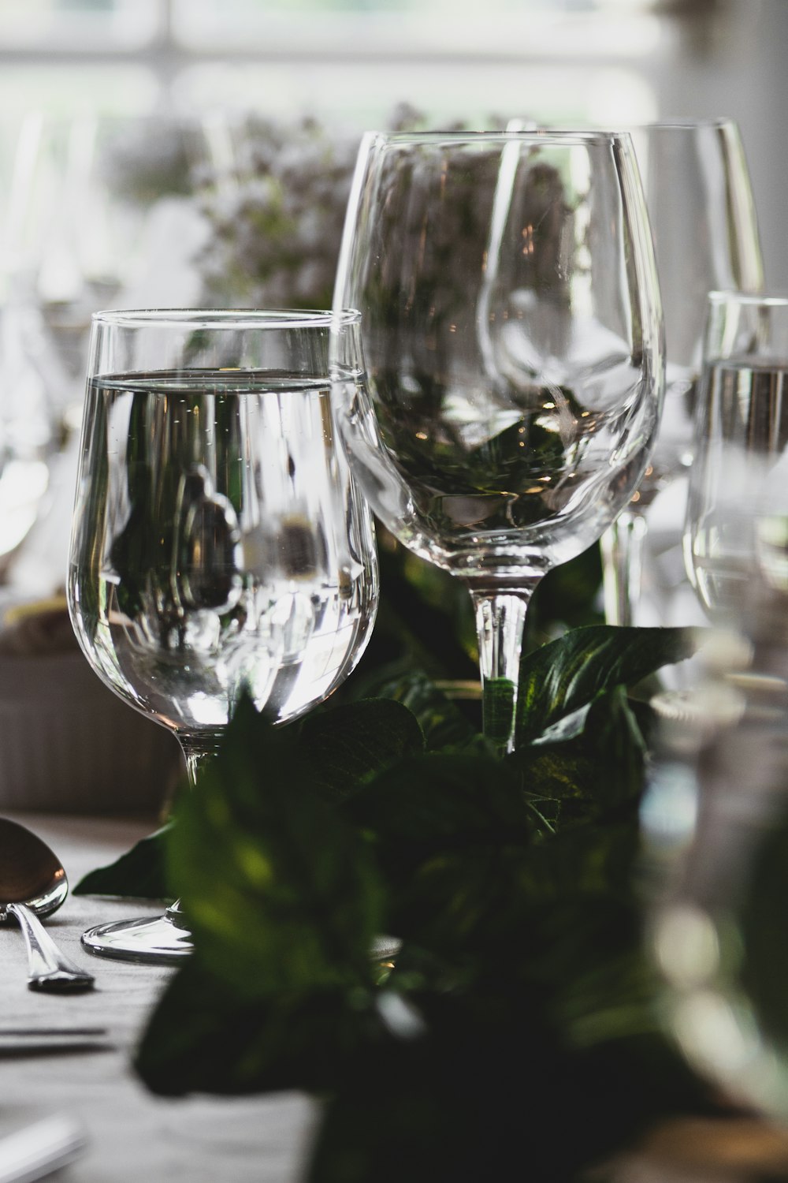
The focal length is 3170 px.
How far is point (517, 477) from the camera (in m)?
0.77
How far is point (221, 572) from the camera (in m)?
0.78
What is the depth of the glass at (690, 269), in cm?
98.4
